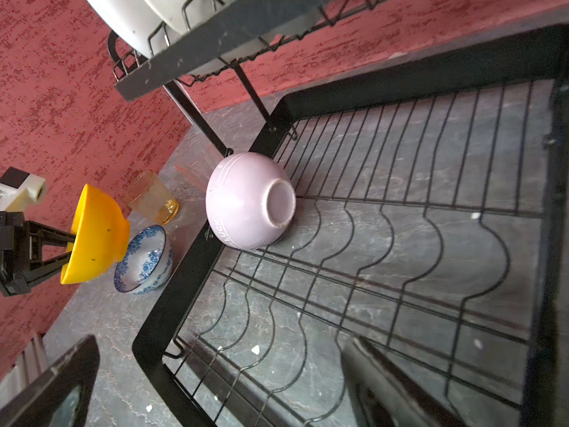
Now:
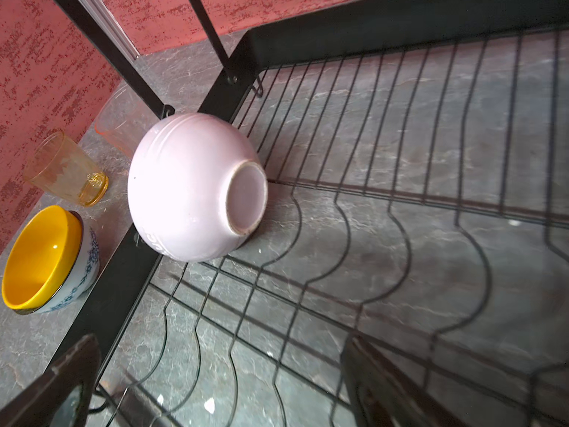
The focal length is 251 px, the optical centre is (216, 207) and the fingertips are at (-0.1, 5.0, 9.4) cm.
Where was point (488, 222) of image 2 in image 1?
[457, 218]
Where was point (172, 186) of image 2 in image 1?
[234, 195]
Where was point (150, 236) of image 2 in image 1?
[218, 227]
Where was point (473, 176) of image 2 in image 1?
[448, 187]
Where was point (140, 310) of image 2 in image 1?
[204, 293]
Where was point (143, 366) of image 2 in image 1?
[206, 329]
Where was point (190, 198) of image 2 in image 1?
[244, 204]
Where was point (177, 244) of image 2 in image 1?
[236, 233]
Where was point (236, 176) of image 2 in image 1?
[272, 188]
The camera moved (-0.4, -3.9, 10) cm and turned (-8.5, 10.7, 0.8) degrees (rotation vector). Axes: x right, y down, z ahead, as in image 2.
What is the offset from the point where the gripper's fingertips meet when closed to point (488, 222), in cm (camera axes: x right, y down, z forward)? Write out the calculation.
Same point in image 1: (457, 218)
Lens distortion: small
With the camera's turn undone = (457, 218) rotated by (8.5, -10.7, -0.8) degrees = (381, 179)
Parallax in x = 381 - 488 = -107 px
Pixels from centre = 381 - 216 = 165 px
Depth = (focal length × move right - pixels from centre × move ahead) / parallax = (251 × (-0.4) - 165 × 10) / (-107) = (-100.4 - 1650) / (-107) = -1750.4 / (-107) = 16.4 cm
Right of the camera ≈ 17.9 cm
Down from the camera ≈ 0.9 cm
From the fingertips = (right, down, depth) - fingertips = (17.9, 0.9, 16.4) - (-0.1, 5.0, 9.4) = (18.0, -4.1, 7.0) cm
Would closing now pinch that exact spot? no
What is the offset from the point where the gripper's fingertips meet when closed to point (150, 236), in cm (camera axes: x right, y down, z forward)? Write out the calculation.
Same point in image 1: (218, 227)
Lens distortion: small
With the camera's turn undone = (218, 227) rotated by (8.5, -10.7, -0.8) degrees = (171, 190)
Parallax in y = 190 - 236 = -46 px
Pixels from centre = 190 - 207 = -17 px
Depth = (focal length × move down - pixels from centre × move ahead) / parallax = (251 × (-3.9) - (-17) × 10) / (-46) = (-978.9 - (-170)) / (-46) = -808.9 / (-46) = 17.6 cm
Right of the camera ≈ -4.7 cm
Down from the camera ≈ 1.9 cm
From the fingertips = (right, down, depth) - fingertips = (-4.7, 1.9, 17.6) - (-0.1, 5.0, 9.4) = (-4.6, -3.1, 8.2) cm
Would closing now pinch that exact spot? no
